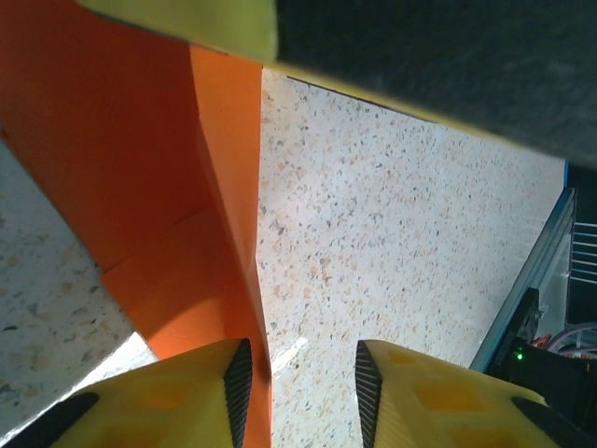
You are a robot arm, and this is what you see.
Camera distance of the folded orange paper at (140, 187)? No need to be exact. Spell it out. ninety-four millimetres
Measured from the camera, is point (120, 78) farther than point (337, 111)? Return a boolean. false
I'd like the distance from the camera to point (193, 313). No need to be exact. Spell it out. one hundred ten millimetres
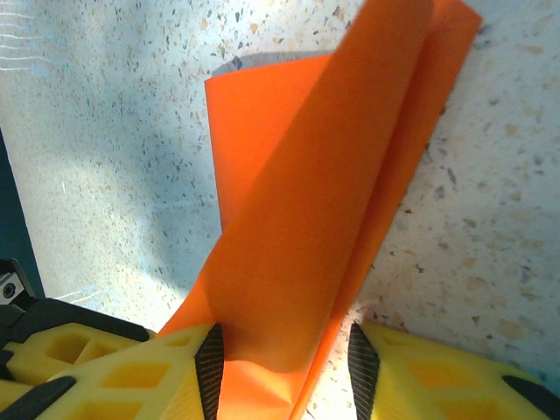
Camera distance of point (338, 187)? No need to be exact. Spell it out. seventy-seven millimetres
Measured from the camera, is point (460, 66) farther than point (42, 280)? Return a boolean. false
I'd like the distance from the camera to point (365, 229). No need to be exact. Spell it out. eighty-two millimetres
